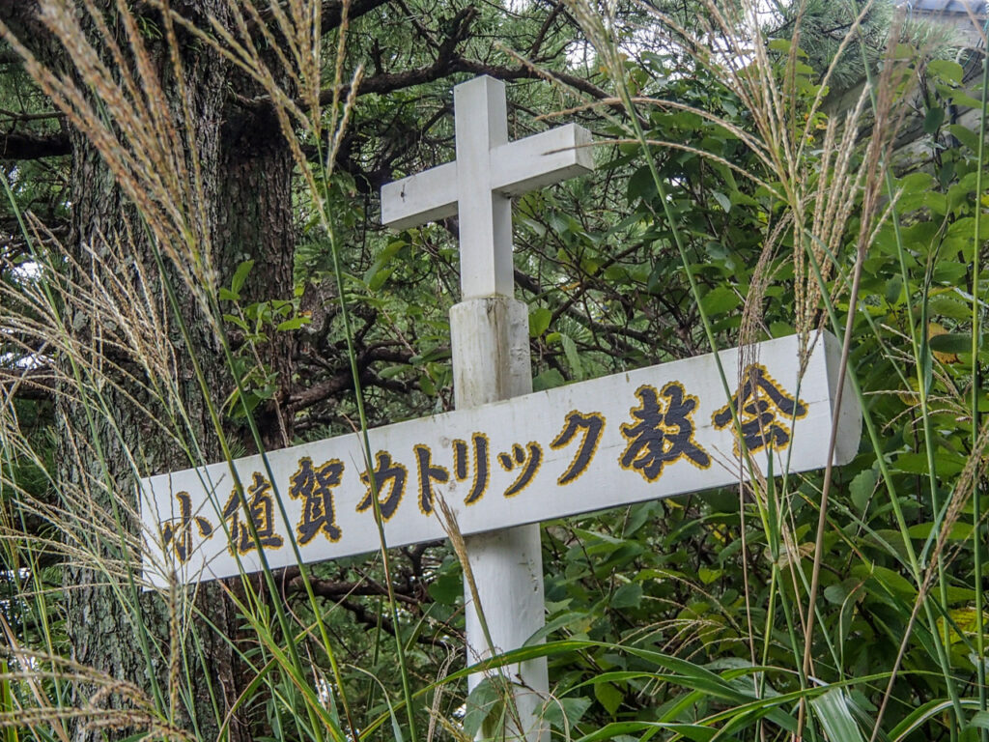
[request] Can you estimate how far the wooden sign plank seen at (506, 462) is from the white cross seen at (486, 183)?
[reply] 0.51 meters
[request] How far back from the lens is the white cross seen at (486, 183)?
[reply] 2.49 meters
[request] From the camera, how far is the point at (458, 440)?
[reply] 2.32 meters
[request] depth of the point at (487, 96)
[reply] 2.52 meters
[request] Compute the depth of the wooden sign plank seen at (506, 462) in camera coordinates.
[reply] 2.26 meters
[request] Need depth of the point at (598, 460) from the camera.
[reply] 2.18 meters
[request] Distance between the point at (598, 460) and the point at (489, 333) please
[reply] 0.33 meters
